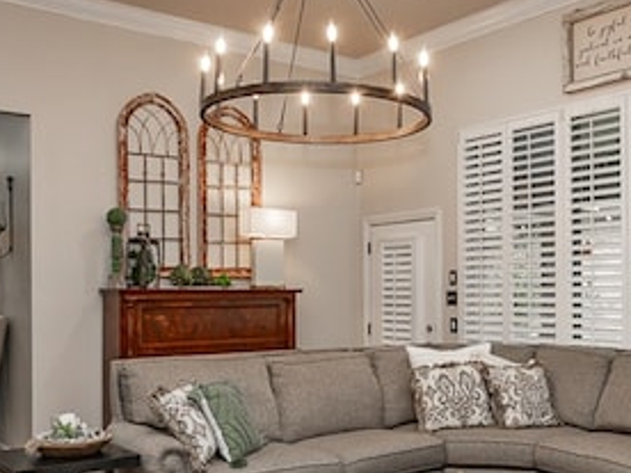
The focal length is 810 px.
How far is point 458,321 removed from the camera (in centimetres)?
637

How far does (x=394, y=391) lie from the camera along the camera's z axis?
5120 millimetres

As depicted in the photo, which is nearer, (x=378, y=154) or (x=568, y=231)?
(x=568, y=231)

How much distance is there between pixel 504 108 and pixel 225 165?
91.6 inches

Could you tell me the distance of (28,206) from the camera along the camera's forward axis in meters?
6.07

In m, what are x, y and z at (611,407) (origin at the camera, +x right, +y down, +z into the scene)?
(1.77, 1.02, 4.64)

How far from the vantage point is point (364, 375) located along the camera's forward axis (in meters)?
5.07

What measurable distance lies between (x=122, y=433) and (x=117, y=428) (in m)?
0.11

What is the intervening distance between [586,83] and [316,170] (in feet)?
8.64

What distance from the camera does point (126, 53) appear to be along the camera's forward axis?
21.1ft

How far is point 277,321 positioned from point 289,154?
1535 mm

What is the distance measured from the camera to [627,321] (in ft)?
16.8

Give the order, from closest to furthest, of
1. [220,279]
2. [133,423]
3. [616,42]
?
[133,423] < [616,42] < [220,279]

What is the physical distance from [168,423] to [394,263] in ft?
11.4

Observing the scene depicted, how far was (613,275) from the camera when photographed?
5.24 metres

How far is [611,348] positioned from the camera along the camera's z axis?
512 centimetres

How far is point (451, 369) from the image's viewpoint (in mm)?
5008

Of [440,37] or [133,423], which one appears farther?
[440,37]

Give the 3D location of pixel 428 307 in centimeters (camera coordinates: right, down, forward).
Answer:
(95, 60, 668)

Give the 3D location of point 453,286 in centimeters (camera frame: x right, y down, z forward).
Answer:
(112, 41, 644)

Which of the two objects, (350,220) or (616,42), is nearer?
(616,42)

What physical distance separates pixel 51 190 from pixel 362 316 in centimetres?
287

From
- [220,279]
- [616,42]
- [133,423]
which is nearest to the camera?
[133,423]
